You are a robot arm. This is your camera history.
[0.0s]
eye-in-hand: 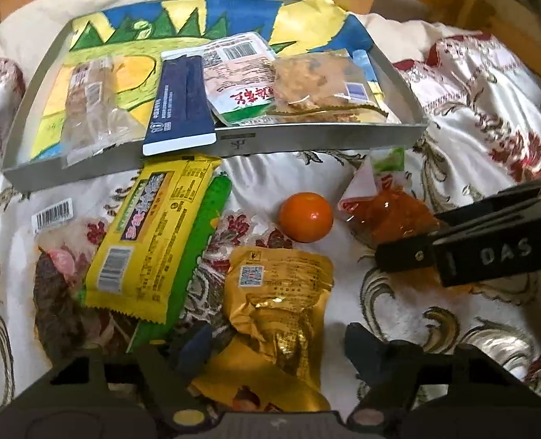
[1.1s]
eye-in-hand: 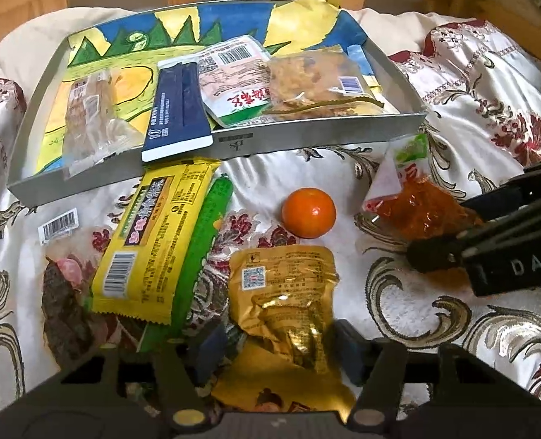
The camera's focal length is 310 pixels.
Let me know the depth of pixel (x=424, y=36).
roughly 35.5 centimetres
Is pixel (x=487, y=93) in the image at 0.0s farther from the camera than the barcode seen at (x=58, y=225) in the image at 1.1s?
yep
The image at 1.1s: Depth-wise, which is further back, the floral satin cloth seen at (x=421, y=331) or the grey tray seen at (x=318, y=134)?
the grey tray
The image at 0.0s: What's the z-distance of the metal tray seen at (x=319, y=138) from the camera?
roughly 23.0 centimetres
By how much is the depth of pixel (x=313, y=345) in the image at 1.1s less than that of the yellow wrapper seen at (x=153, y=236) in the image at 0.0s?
2.1 centimetres
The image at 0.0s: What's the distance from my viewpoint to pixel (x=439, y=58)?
roughly 33.3 centimetres
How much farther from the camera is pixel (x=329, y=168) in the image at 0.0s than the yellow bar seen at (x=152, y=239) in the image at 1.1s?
7.7 centimetres
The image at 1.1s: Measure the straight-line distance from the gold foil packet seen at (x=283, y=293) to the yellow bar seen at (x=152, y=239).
roughly 7.6 centimetres
